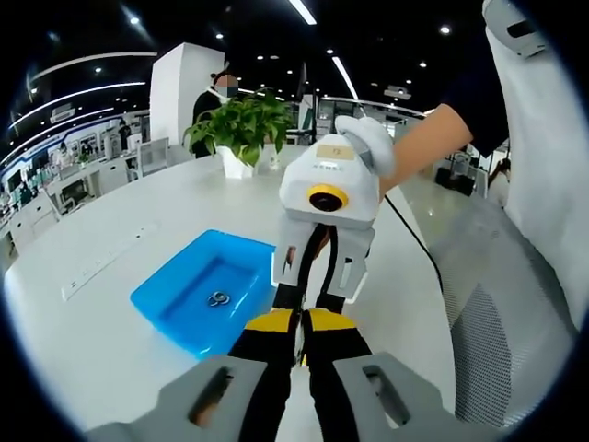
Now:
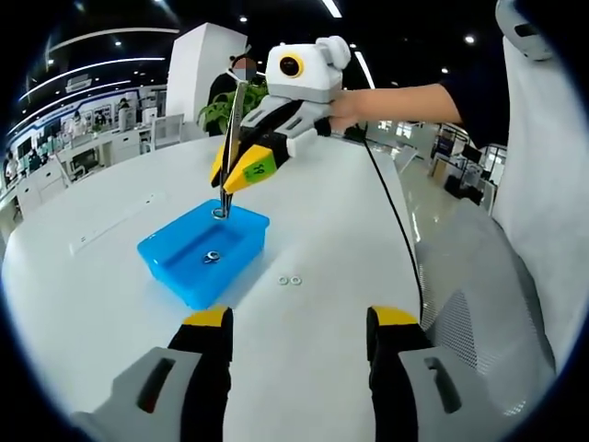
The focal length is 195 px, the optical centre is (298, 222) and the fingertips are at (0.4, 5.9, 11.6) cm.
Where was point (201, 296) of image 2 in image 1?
[211, 347]
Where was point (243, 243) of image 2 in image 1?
[250, 279]
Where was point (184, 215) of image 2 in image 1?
[180, 253]
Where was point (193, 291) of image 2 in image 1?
[201, 342]
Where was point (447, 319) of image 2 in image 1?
[472, 318]
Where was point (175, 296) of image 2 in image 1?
[180, 349]
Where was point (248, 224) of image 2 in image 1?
[253, 255]
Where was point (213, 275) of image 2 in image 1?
[223, 321]
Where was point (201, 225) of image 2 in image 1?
[200, 261]
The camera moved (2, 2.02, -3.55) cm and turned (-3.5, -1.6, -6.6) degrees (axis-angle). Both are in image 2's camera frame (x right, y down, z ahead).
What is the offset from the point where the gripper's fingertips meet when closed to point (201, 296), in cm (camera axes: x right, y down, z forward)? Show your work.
In image 1: (211, 347)
Lens distortion: too large to triangulate
Estimated depth ≈ 17.9 cm
Right of the camera ≈ -10.4 cm
Down from the camera ≈ 8.0 cm
Offset = (right, down, depth) - fingertips = (-10.4, 8.0, 17.9) - (0.4, 5.9, 11.6) = (-10.8, 2.1, 6.3) cm
If I closed now, would that point be between the fingertips? no
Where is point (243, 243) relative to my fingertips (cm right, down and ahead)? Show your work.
In image 1: (250, 279)
Lens distortion: too large to triangulate
Estimated depth ≈ 24.0 cm
Right of the camera ≈ -7.0 cm
Down from the camera ≈ 2.7 cm
Offset = (right, down, depth) - fingertips = (-7.0, 2.7, 24.0) - (0.4, 5.9, 11.6) = (-7.4, -3.2, 12.4) cm
If I closed now, would that point be between the fingertips? no
